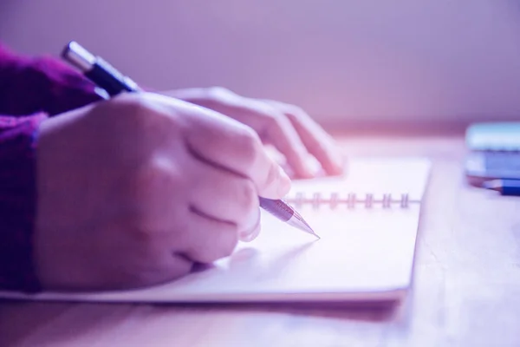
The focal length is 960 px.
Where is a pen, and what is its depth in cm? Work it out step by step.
Pixel: (126, 84)
Edge pixels: (65, 46), (318, 237)
Apparent span = √((318 − 65)² + (237 − 46)²) = 317 px
Actual span ≈ 13.0 cm
Depth = focal length × actual span / apparent span = 960 × 13.0 / 317 = 39.4 cm
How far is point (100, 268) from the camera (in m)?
0.365
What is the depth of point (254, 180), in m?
0.388
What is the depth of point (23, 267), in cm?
36.6
